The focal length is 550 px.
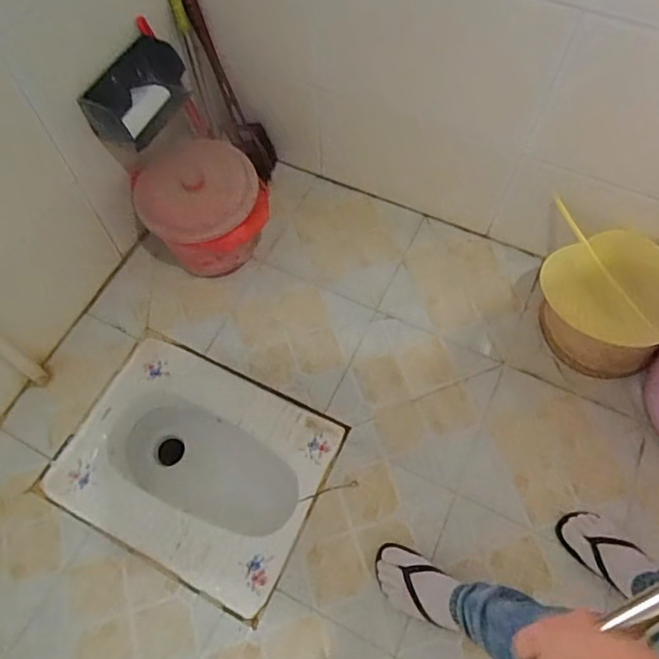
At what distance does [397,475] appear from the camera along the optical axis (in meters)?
1.079

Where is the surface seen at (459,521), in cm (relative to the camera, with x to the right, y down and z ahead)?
(24.3, 35.9, 104.3)

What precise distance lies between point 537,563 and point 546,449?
216 millimetres

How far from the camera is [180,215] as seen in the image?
1056 millimetres

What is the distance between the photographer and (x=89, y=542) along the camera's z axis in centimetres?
102.9

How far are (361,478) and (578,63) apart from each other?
814mm

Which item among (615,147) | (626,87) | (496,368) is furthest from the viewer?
(496,368)

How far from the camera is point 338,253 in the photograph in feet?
4.225

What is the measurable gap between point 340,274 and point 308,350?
8.15 inches

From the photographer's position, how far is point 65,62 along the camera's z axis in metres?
1.122

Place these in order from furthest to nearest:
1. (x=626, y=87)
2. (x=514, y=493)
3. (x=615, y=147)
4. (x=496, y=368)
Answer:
(x=496, y=368)
(x=514, y=493)
(x=615, y=147)
(x=626, y=87)

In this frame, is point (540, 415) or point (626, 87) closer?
point (626, 87)

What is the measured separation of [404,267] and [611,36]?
1.958 feet

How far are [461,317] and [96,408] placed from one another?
81.1 centimetres

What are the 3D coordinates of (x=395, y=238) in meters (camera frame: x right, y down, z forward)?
(0.157, -0.218, 1.298)

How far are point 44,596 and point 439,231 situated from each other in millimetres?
1104

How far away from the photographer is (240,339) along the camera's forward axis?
1.193 metres

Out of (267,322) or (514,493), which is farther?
(267,322)

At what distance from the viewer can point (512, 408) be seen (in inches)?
45.00

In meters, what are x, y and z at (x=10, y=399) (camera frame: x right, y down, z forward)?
(-0.644, 0.142, 1.090)

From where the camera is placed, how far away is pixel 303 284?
1.225m

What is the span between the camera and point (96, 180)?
109.8 centimetres
